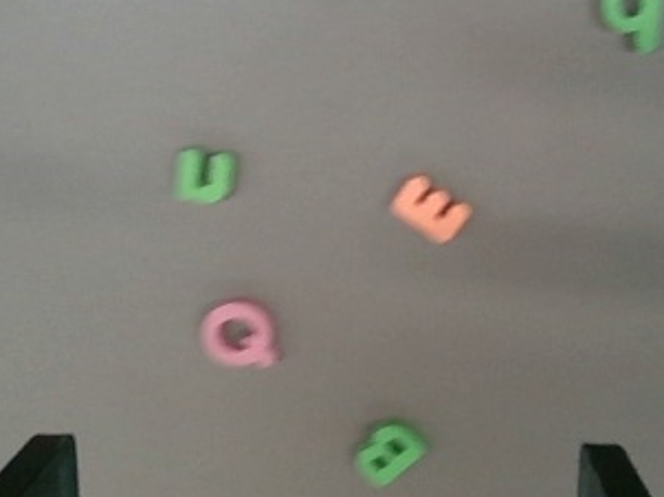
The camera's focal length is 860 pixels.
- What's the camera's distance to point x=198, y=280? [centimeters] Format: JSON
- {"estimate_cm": 42.2}
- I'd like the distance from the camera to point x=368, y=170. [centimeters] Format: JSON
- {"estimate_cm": 39.7}
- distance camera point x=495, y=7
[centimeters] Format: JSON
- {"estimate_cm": 36.8}
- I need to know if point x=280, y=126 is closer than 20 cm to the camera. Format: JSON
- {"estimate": false}
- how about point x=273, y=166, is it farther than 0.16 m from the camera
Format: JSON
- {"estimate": true}
